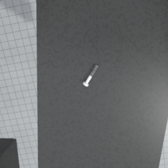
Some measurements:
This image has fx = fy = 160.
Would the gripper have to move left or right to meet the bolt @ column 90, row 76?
left
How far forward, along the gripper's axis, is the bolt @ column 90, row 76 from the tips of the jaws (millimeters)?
199
